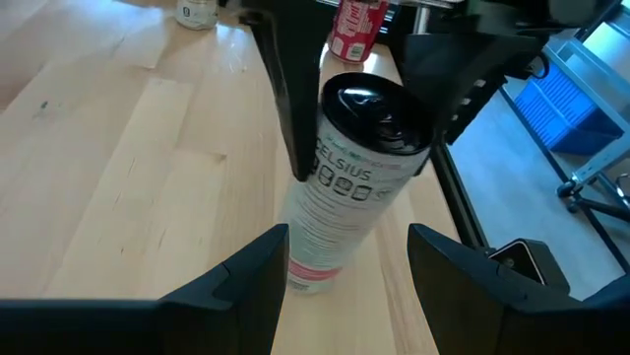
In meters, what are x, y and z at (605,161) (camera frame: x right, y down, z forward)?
(1.536, -0.106, 1.681)

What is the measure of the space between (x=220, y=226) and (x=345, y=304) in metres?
0.115

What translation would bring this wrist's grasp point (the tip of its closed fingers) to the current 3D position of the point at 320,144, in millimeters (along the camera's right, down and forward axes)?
(-9, -35, 29)

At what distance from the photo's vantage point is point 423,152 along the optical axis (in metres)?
0.134

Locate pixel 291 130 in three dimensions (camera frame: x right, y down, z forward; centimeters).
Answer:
(-1.1, -2.1, 13.4)

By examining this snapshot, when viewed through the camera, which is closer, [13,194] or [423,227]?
[423,227]

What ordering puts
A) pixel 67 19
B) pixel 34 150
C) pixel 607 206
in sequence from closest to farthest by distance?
pixel 34 150, pixel 67 19, pixel 607 206

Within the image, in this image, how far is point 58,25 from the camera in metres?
0.357

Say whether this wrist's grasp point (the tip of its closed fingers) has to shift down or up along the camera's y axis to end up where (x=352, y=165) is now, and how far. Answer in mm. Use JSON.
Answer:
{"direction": "up", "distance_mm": 26}

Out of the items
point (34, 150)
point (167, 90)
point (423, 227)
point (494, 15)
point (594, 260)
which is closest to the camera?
point (423, 227)

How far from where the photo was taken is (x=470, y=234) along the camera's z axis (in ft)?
1.034

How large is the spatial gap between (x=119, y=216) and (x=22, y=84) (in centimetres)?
17.8

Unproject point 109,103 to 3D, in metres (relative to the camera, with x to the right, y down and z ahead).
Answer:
(-0.201, -0.075, 0.305)

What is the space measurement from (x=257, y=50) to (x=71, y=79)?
0.701 feet

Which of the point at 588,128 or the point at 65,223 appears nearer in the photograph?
the point at 65,223

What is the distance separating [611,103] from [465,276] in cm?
244.9

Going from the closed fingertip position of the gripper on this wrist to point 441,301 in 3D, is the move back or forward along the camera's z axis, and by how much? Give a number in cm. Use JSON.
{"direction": "back", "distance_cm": 2.8}

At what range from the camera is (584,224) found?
1677 mm

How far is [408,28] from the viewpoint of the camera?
20.21 inches

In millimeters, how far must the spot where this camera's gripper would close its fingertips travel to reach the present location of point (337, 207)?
41

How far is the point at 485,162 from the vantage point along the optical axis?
179.2 cm

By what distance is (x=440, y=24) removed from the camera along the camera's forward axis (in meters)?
0.155

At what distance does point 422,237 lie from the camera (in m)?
0.092

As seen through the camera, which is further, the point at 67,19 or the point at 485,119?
the point at 485,119

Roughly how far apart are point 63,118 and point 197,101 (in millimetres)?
118

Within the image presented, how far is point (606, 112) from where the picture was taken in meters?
1.774

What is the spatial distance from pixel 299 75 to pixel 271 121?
231 millimetres
